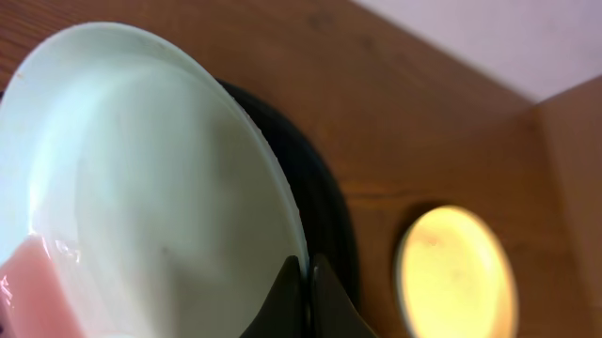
Question: nearer the camera? point (327, 174) or point (276, 293)
[A] point (327, 174) [B] point (276, 293)
Answer: [B]

Question: Tell me how far into the scene point (485, 287) sits, measured from the camera.
[A] 41 centimeters [B] 12 centimeters [C] 22 centimeters
Answer: [A]

Question: camera-to-point (440, 143) minus camera-to-point (283, 96)?
[A] 20 centimeters [B] 10 centimeters
Answer: [B]

Question: What's the range from the camera to point (375, 220)?
[A] 37 centimeters [B] 17 centimeters
Answer: [A]

Question: Is point (536, 160) more distant from the camera than 38 centimeters?
[A] Yes [B] No
Answer: [A]

Question: Point (283, 96) and point (485, 287): distance?
[A] 37 centimeters [B] 21 centimeters
Answer: [A]

